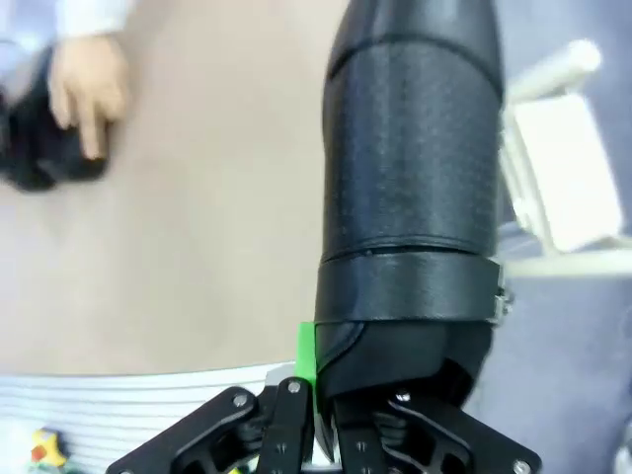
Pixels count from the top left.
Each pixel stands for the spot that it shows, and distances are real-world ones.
[request] How long would a straight line from point (294,455) to point (564,365) be? No need to be exact. Tell me briefly.
[reply] Estimated: 165 cm.
[request] Find the distance between point (586,218) and the camera. No need to be exact. Answer in a sentence.
[reply] I'd say 59 cm.
[request] I need to know which of point (460,287) and point (93,358) is farther from the camera. Answer in a sentence.
[reply] Point (93,358) is more distant.
[request] In terms of distance from the camera, by what margin does point (564,365) exceed point (294,455)? No need to be exact. Tell me briefly.
[reply] Approximately 115 cm.
[request] How far is point (460,287) located from point (586,218)? No need to be exact. Tell me briefly.
[reply] About 72 cm.
[request] What is the distance between point (252,186) and point (574,266), measured point to point? No need to be exact. Tell me briefly.
[reply] About 61 cm apart.
[request] Can you tell how far point (252,186) is from the camera? No need to be exact. Answer in a sentence.
[reply] I'd say 43 cm.
